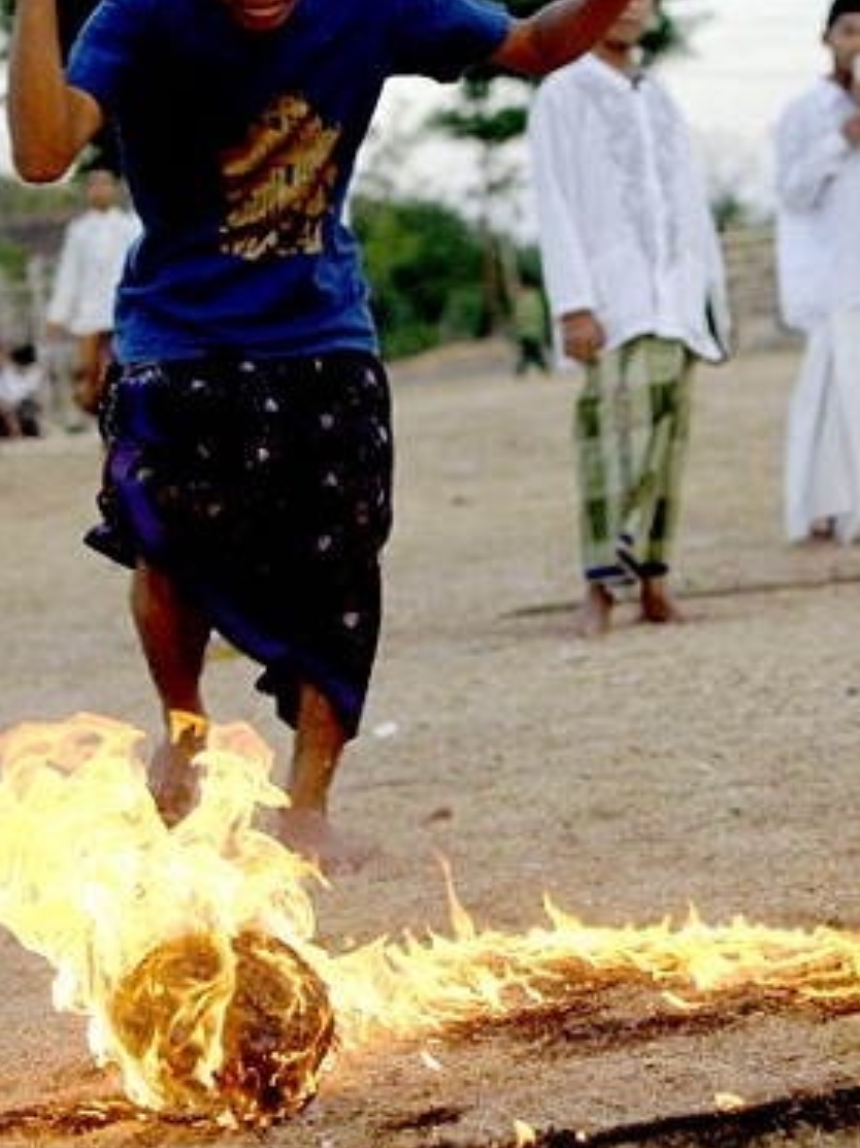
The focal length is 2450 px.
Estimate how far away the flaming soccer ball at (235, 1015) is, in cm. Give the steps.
Edge pixels: (108, 1023), (336, 1023)
True size: about 28.3 cm
Size in pixels = 336 - 108 = 228 px
Distance = focal length * true size / size in pixels = 2450 * 28.3 / 228 = 304.1 cm
